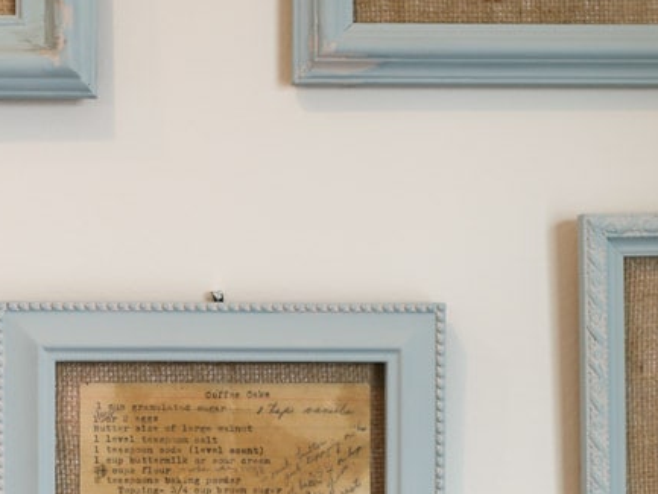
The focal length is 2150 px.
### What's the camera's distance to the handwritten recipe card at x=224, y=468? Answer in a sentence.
The camera is 94.6cm from the handwritten recipe card at x=224, y=468.

